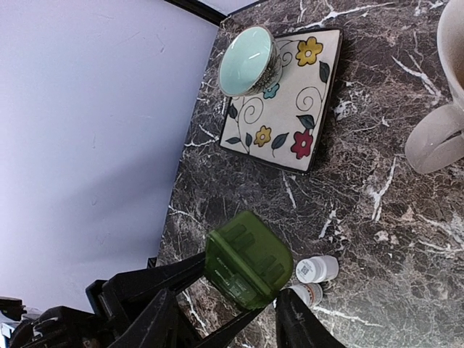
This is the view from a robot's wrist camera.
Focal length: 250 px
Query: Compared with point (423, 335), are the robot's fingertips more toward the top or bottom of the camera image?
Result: The robot's fingertips are closer to the top edge than point (423, 335).
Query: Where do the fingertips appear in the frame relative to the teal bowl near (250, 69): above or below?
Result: The fingertips appear below the teal bowl near (250, 69) in the frame.
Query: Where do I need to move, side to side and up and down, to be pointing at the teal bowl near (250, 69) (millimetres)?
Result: To center the teal bowl near (250, 69) on the tool axis, the gripper moves 38 mm to the right and 79 mm up.
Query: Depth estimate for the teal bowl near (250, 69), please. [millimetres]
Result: The distance between the camera and the teal bowl near (250, 69) comes out to 372 mm.
